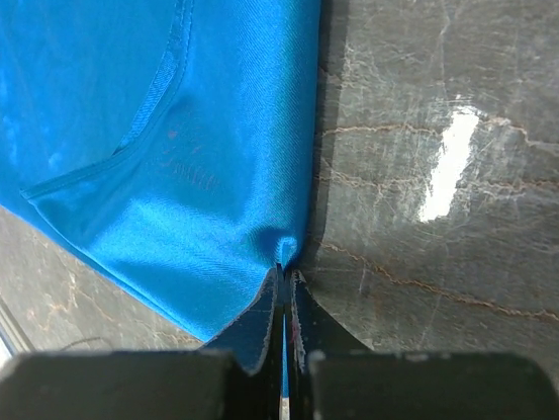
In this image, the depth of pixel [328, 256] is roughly 13.9cm.
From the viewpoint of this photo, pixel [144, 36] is 18.6cm away.
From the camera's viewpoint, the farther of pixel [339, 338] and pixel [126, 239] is pixel [126, 239].
